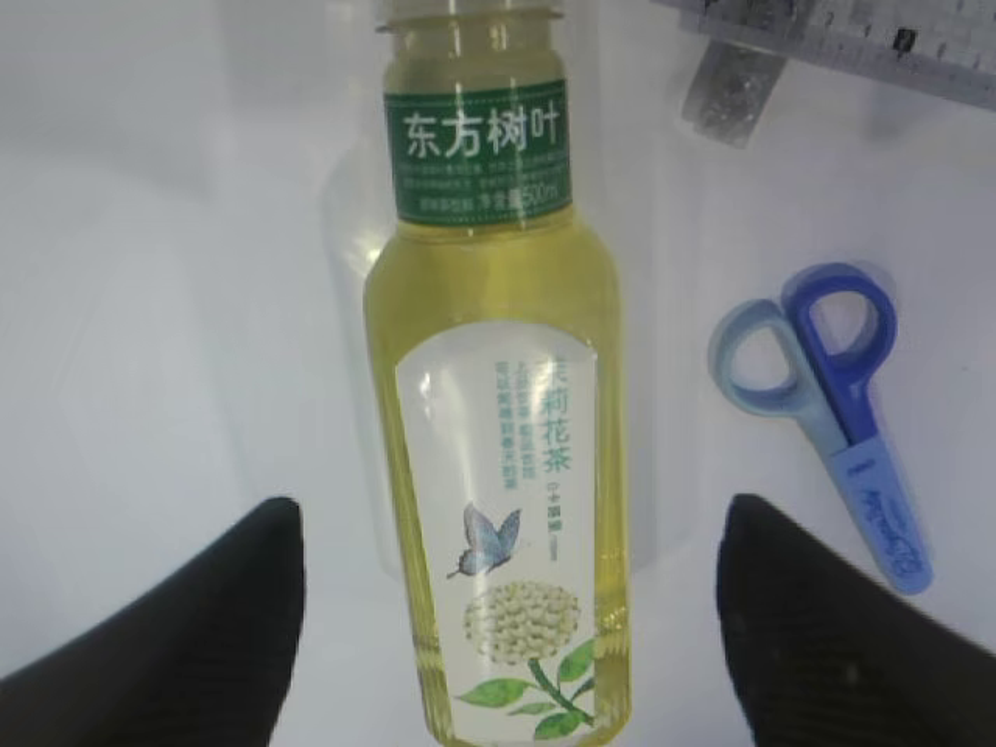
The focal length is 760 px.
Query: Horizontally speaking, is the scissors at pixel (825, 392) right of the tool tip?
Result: yes
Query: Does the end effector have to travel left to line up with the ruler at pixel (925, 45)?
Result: no
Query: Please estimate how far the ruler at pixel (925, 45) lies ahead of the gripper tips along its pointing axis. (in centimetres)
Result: 11.3 centimetres
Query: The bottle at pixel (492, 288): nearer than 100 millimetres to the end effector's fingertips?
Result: yes
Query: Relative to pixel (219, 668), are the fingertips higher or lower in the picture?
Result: higher
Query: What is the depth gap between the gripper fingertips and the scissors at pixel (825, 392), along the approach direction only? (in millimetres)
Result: 110 millimetres
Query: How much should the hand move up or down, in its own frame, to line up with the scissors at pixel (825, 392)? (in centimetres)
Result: 2.2 centimetres down
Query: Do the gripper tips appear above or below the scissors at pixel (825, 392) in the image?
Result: below
